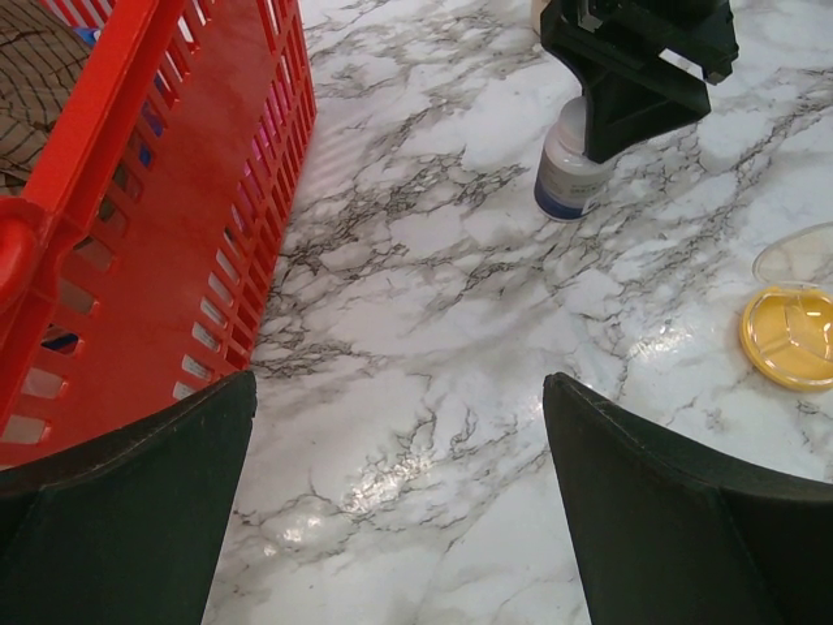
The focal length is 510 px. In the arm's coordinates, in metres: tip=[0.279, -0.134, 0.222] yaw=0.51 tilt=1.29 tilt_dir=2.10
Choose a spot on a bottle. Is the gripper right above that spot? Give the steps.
Bottle: at (570, 181)
Going straight down, the gripper lands at: (433, 472)
Offset right in the picture ~ 0.101 m
Offset up in the picture ~ 0.184 m
Picture right, in the arm's axes = (cos(yaw), sin(yaw)) = (cos(0.51), sin(0.51)) = (0.873, 0.488)
Picture up, in the arm's axes = (-sin(yaw), cos(yaw)) = (-0.488, 0.873)
Move = offset right * picture right + offset up * picture up = 0.101 * (0.873, 0.488) + 0.184 * (-0.488, 0.873) = (-0.002, 0.210) m
New position = tip + move = (0.279, -0.134) + (-0.002, 0.210) = (0.277, 0.076) m
Length of the move = sqrt((-0.002)**2 + 0.210**2) = 0.210 m
Lined up (within 0.02 m)? 0.210 >= 0.02, so no
